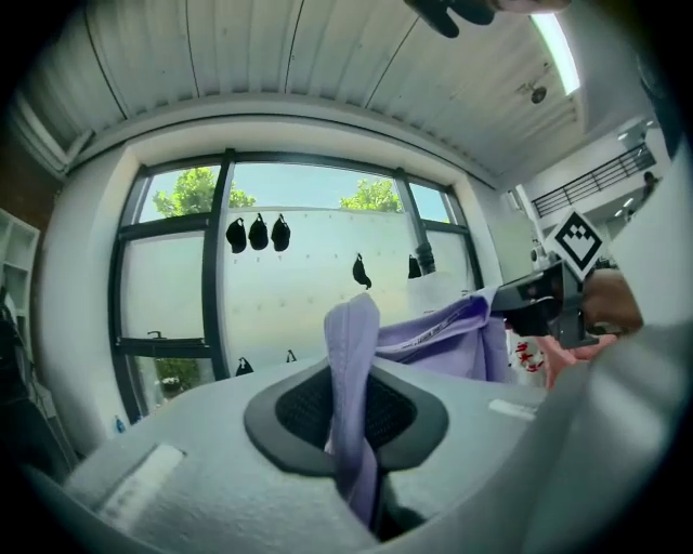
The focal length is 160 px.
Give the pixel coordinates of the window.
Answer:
(283, 293)

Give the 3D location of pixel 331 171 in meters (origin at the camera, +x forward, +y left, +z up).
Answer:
(1.384, 0.079, 0.964)

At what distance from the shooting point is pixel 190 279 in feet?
2.700

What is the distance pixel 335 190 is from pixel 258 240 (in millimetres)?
781

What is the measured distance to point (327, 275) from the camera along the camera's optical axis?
1.155 meters

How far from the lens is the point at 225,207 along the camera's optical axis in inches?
39.02

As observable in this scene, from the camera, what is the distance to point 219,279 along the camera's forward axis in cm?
88.6

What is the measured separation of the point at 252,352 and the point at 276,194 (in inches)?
45.65

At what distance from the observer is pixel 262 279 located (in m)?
1.017

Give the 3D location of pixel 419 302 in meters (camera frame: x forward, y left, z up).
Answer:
(0.669, -0.346, -0.123)

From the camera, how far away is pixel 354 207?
1363mm

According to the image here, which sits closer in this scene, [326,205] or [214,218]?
[214,218]

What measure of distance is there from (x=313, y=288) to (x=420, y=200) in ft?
5.144

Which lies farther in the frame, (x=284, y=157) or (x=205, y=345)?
(x=284, y=157)

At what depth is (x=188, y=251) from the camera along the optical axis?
0.849 m

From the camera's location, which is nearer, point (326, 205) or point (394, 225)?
point (326, 205)

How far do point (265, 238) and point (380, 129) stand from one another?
54.12 inches

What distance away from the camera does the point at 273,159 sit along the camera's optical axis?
1181mm
